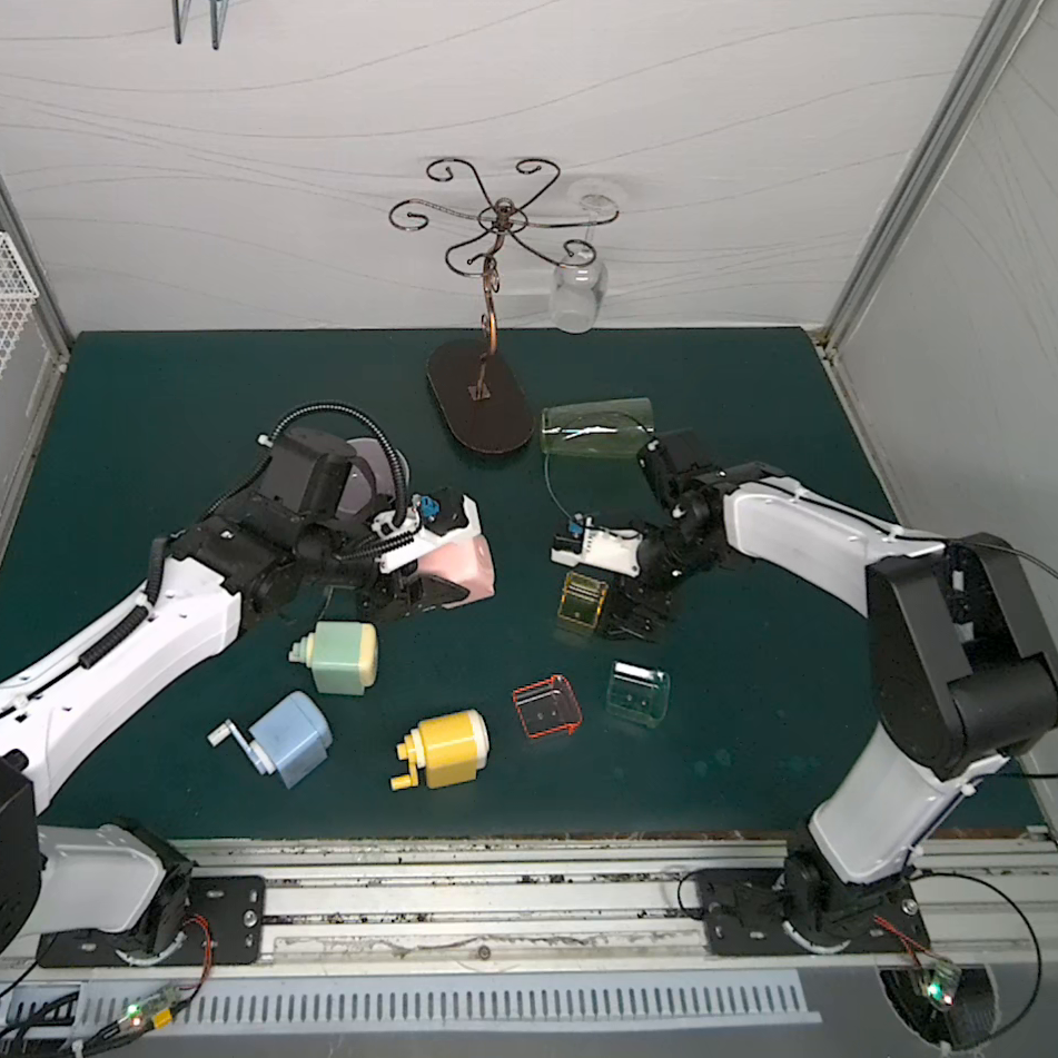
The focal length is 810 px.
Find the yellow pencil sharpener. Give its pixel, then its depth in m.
(443, 749), 0.774 m
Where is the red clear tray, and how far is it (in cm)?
(549, 707), 87.9 cm
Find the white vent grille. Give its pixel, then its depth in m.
(238, 1008), 0.712 m
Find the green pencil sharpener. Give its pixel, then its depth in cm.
(342, 655), 84.0 cm
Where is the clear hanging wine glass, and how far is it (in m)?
(579, 285), 1.006 m
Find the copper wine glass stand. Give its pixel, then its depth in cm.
(480, 386), 114.2 cm
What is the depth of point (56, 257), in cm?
116.7
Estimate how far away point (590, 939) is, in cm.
74.2
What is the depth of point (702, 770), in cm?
84.2
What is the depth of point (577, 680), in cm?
87.0
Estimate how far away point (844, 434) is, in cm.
114.5
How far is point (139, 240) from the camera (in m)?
1.109
